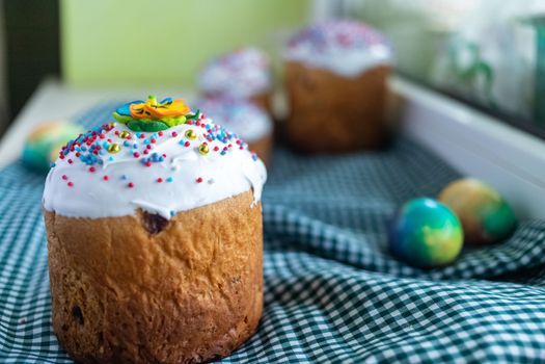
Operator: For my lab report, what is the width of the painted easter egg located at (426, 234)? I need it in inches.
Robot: Approximately 1.8 in
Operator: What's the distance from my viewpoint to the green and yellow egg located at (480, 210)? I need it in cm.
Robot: Approximately 64.4 cm
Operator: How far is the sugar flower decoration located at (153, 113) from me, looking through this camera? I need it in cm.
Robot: Approximately 51.6 cm
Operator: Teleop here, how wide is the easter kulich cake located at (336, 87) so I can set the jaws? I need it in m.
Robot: Approximately 0.112 m
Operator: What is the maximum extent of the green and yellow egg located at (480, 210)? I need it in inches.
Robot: Approximately 2.0 in
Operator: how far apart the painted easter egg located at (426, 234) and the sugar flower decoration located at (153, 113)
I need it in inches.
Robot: Approximately 7.8 in
